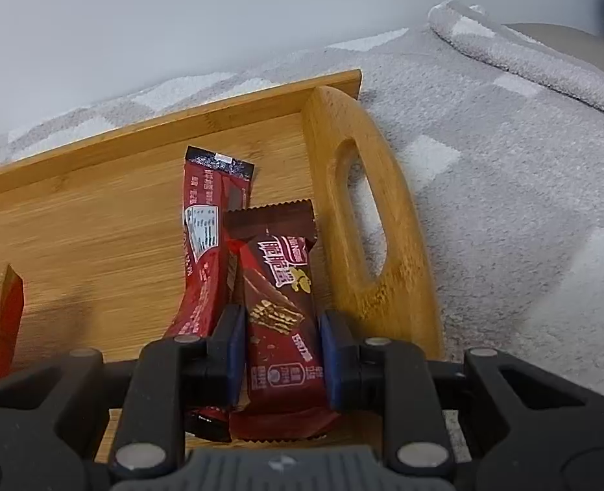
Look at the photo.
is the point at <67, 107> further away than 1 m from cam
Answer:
no
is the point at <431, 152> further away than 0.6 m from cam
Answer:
no
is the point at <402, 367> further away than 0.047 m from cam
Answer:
yes
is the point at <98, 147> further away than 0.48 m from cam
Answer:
no
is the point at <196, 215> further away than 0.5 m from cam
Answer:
no
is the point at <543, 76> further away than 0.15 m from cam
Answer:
yes
